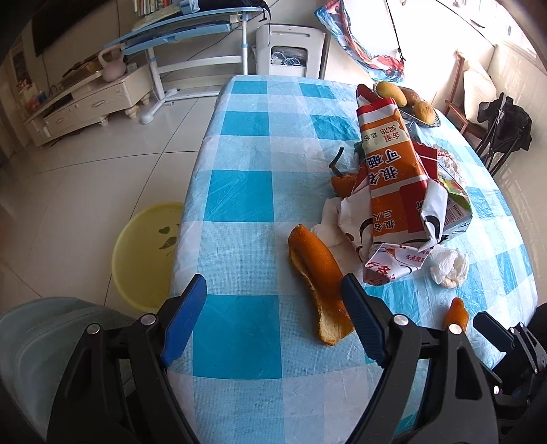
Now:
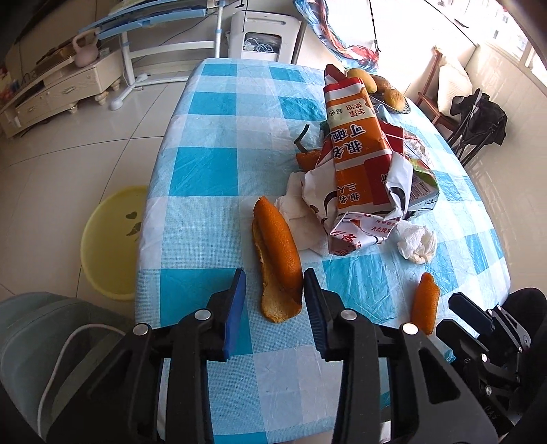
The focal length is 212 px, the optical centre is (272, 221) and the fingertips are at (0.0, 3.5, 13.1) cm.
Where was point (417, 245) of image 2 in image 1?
[449, 270]
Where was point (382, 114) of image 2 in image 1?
[414, 132]
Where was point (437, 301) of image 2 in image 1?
[466, 325]
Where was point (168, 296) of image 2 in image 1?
[203, 322]
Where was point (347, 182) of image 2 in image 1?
[383, 209]
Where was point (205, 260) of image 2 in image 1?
[241, 286]
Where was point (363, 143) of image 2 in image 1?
[398, 169]
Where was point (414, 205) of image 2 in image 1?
[448, 229]
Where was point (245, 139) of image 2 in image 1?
[280, 161]
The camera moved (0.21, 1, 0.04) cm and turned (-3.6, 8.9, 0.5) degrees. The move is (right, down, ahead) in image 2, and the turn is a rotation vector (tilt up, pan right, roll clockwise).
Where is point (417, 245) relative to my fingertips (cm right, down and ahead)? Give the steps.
In image 1: (449, 270)
Lens distortion: too large to triangulate
Estimated depth ≈ 14.9 cm
Right of the camera ≈ 12.4 cm
Down from the camera ≈ 2.1 cm
From the fingertips = (right, down, depth) − fingertips = (12.4, 2.1, 14.9) − (0.0, 3.5, 13.1) = (12.4, -1.4, 1.8) cm
Between the fingers? no
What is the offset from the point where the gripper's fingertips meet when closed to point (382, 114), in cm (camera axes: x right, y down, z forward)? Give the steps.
In image 1: (414, 132)
Lens distortion: too large to triangulate
Estimated depth ≈ 17.9 cm
Right of the camera ≈ 11.5 cm
Down from the camera ≈ -11.2 cm
From the fingertips = (right, down, depth) − fingertips = (11.5, -11.2, 17.9) − (0.0, 3.5, 13.1) = (11.5, -14.7, 4.8) cm
Between the fingers? no
